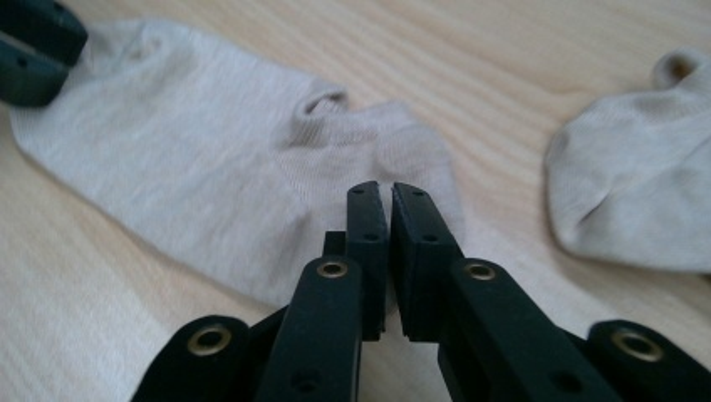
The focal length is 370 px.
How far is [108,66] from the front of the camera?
146 millimetres

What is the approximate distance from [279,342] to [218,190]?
6.2cm

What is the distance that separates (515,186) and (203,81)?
0.12 metres

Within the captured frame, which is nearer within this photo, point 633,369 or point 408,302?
point 633,369

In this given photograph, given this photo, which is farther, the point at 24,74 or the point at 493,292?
the point at 24,74

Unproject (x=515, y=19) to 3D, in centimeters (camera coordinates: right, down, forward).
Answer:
(7.8, -8.8, 17.6)

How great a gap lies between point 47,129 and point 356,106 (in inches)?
4.42

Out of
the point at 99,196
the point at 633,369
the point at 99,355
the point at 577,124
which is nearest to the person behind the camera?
the point at 633,369

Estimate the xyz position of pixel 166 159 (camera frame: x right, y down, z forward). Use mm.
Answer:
(-57, -12, 111)

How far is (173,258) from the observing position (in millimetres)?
110

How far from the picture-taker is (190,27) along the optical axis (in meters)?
0.16

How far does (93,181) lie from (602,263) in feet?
0.56

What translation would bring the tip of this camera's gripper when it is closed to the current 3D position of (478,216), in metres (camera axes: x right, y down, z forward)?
(0.033, -0.001, 0.010)

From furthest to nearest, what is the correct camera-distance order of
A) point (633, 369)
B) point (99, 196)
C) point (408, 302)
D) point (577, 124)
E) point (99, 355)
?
point (577, 124)
point (99, 196)
point (99, 355)
point (408, 302)
point (633, 369)

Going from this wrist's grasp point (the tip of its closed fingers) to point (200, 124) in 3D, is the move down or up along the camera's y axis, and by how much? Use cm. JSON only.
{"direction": "up", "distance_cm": 3.2}

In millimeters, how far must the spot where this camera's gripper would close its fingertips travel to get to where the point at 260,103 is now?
62

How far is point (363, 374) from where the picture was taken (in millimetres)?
98

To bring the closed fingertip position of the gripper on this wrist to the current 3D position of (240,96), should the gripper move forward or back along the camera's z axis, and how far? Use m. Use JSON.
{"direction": "forward", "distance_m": 0.020}

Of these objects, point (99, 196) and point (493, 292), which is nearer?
point (493, 292)

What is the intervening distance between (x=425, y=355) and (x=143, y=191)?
0.09 meters

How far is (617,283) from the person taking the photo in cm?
11.4

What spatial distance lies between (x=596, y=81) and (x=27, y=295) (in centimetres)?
22.0

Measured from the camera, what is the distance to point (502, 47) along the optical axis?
0.542 ft

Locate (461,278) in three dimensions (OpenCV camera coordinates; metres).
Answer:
(0.020, 0.014, 0.067)

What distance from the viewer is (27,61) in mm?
109

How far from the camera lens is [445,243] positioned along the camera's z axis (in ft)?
0.24

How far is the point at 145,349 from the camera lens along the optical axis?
0.10 metres
